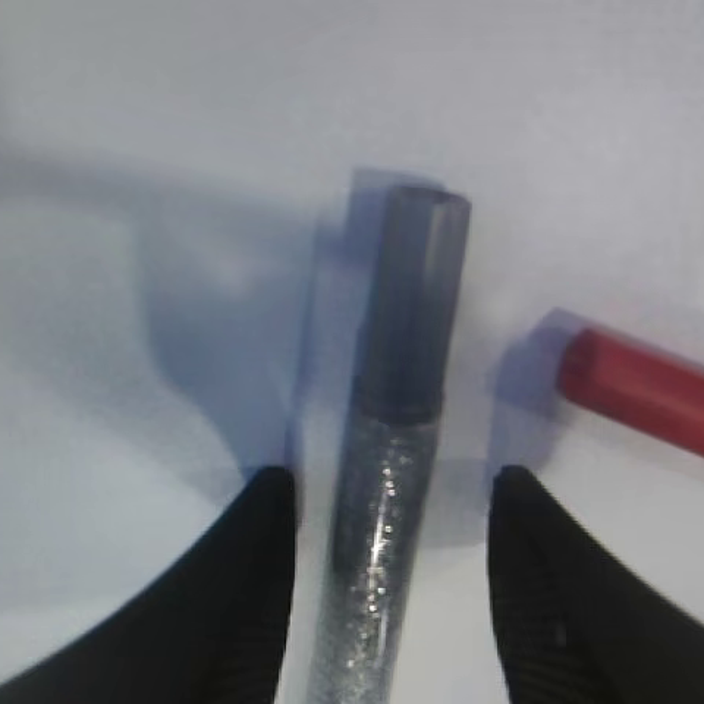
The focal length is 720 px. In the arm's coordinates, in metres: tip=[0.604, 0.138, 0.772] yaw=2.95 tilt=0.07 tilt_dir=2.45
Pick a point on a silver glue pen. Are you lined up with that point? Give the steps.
Silver glue pen: pixel (386, 483)
Where the gripper would land: (392, 518)
Offset right in the image ≈ -0.001 m
Offset up in the image ≈ 0.013 m
Image right, in the arm's axes = (cos(yaw), sin(yaw)) = (cos(2.95), sin(2.95)) = (-0.982, 0.190)
Image up, in the arm's axes = (-sin(yaw), cos(yaw)) = (-0.190, -0.982)
Move = offset right × image right + offset up × image up = -0.001 × (-0.982, 0.190) + 0.013 × (-0.190, -0.982) = (-0.001, -0.013) m
New position = tip + move = (0.604, 0.138) + (-0.001, -0.013) = (0.603, 0.125) m
Length of the move = √((-0.001)² + (-0.013)²) = 0.013 m
Lined up (within 0.02 m)? 0.013 < 0.02, so yes
